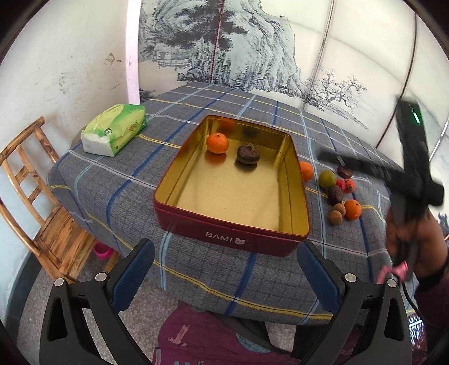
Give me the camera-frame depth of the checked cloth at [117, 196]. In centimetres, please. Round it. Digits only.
22
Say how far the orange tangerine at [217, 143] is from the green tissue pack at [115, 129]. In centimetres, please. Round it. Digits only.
20
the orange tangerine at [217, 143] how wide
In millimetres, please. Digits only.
41
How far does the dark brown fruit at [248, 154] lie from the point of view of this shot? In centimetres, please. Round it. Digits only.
30
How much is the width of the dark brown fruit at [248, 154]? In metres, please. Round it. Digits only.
0.04
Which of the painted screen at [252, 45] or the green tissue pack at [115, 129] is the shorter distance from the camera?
green tissue pack
